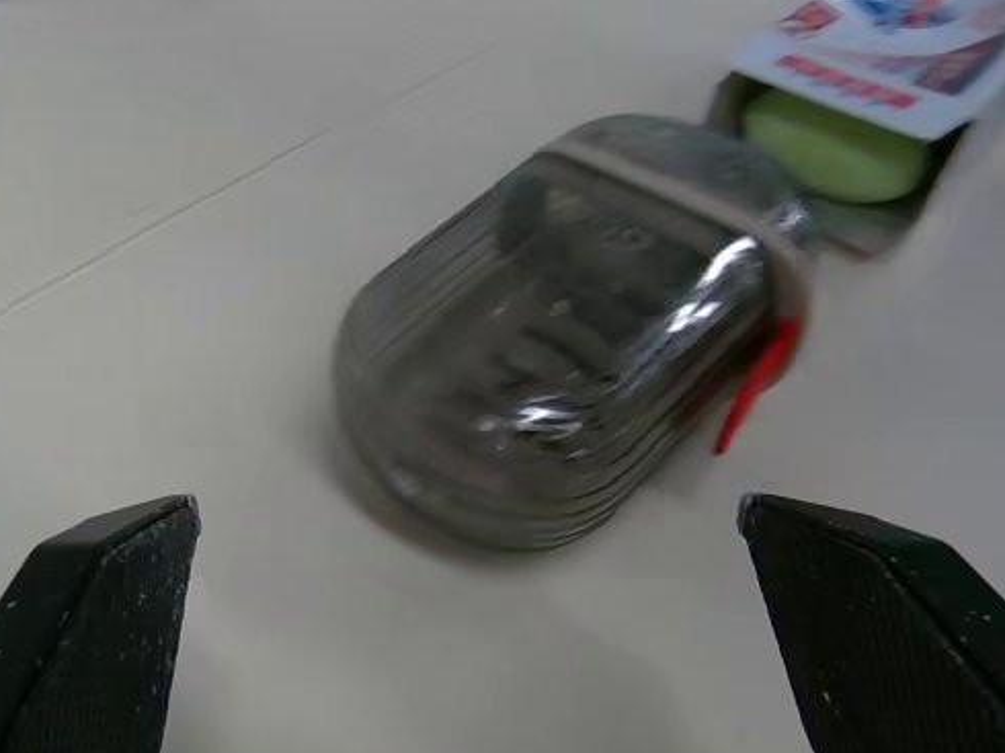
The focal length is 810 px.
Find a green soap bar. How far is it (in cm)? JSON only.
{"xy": [846, 161], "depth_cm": 21.6}
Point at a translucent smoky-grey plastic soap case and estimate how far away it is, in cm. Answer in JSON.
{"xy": [528, 362], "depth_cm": 14.0}
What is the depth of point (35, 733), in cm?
6.0
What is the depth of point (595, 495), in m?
0.143
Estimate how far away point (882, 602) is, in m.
0.073
